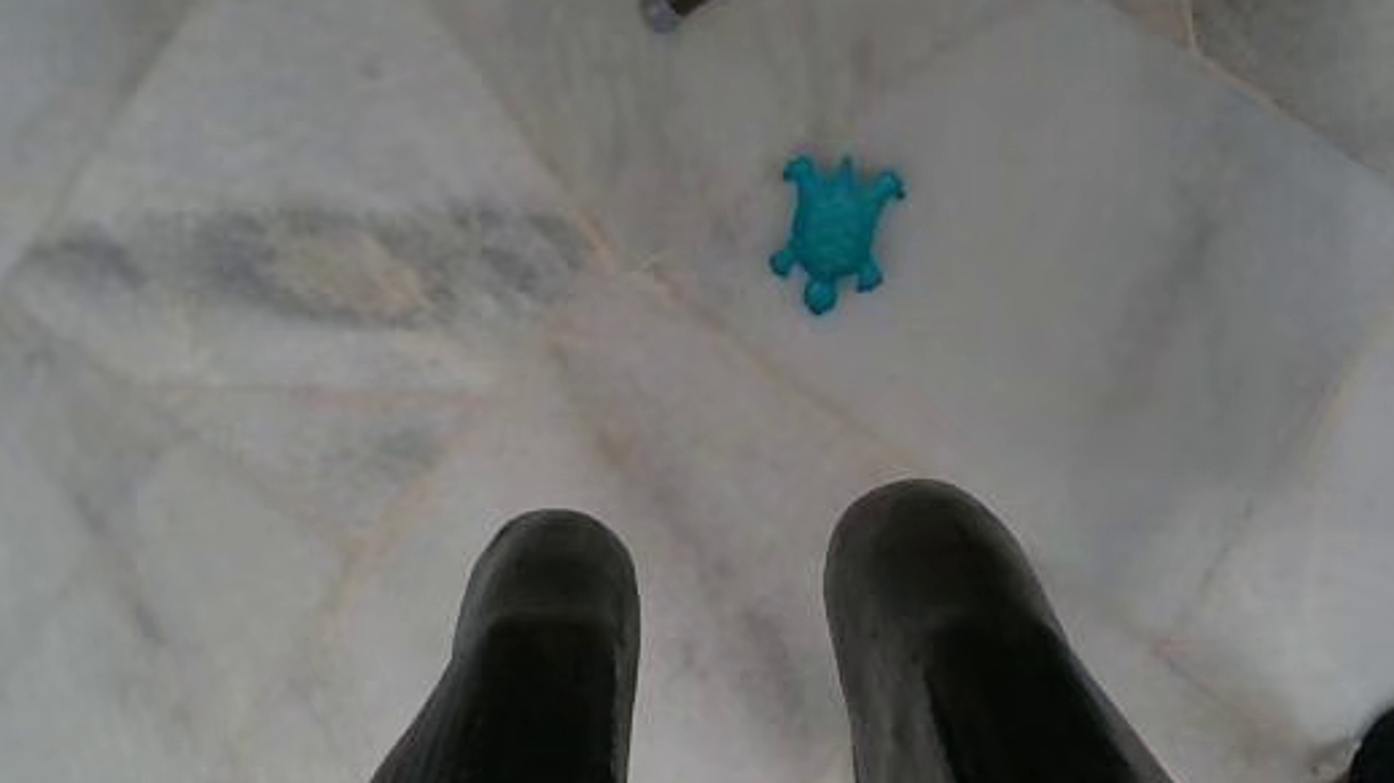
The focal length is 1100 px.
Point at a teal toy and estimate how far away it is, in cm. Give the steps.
Pixel: (843, 205)
Edge pixels: (824, 312), (847, 157)
Apparent span = √((847 − 824)² + (312 − 157)²) = 157 px
True span ≈ 9.3 cm
Depth = focal length × true span ÷ apparent span = 1100 × 9.3 ÷ 157 = 65.2 cm
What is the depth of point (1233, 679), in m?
0.630
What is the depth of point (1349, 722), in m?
0.622
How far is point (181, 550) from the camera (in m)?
0.728
